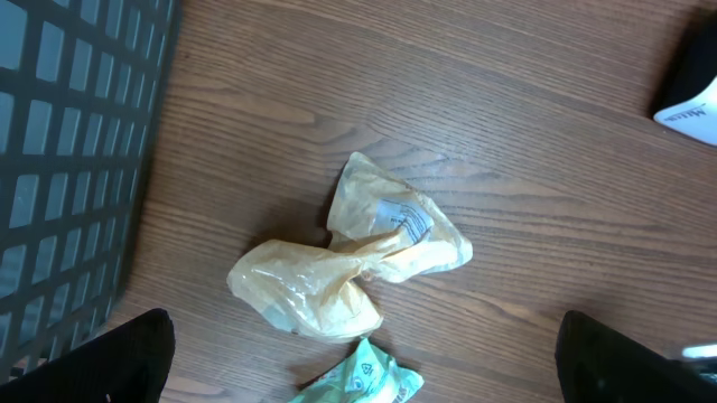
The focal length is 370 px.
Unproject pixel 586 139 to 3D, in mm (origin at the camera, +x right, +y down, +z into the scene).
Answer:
(224, -62, 357)

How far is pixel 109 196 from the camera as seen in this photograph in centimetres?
27.0

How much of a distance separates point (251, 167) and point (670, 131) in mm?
415

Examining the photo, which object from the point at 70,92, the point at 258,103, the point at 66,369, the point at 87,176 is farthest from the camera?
the point at 258,103

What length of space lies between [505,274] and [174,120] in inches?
13.90

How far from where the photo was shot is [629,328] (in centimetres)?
37.8

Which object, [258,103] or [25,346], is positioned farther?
[258,103]

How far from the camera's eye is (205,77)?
0.33m

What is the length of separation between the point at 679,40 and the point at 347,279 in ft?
1.30

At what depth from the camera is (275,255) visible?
297 millimetres

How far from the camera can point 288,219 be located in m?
0.35

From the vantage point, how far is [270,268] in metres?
0.30

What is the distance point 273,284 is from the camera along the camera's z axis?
0.985 feet

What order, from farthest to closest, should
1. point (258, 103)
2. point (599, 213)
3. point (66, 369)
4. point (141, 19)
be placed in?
point (599, 213) > point (258, 103) > point (141, 19) > point (66, 369)

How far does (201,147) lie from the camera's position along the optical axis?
0.34 m

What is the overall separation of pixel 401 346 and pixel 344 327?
90mm

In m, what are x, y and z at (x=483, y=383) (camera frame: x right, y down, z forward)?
(0.128, 0.188, 0.375)

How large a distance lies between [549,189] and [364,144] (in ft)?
0.62

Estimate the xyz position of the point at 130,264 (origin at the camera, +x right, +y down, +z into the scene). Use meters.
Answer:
(-0.216, 0.059, 0.340)

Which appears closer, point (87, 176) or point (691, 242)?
point (87, 176)

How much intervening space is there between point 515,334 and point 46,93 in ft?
1.37

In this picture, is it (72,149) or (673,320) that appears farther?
(673,320)

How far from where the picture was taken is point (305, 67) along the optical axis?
0.34m
